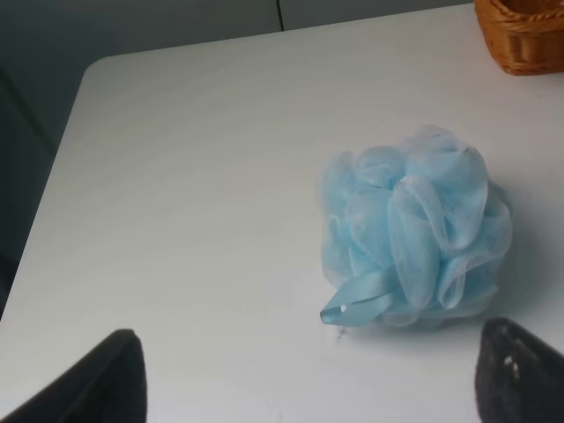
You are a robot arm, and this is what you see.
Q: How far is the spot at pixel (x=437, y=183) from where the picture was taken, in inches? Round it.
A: 14 inches
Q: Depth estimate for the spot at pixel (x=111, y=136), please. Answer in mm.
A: 573 millimeters
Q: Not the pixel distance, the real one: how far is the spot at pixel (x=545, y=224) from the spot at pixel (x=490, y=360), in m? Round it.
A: 0.38 meters
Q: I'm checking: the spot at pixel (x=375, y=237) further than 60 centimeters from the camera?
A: No
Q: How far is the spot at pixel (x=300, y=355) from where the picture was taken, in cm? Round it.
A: 40 centimeters
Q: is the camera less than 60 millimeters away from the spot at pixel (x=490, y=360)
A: No
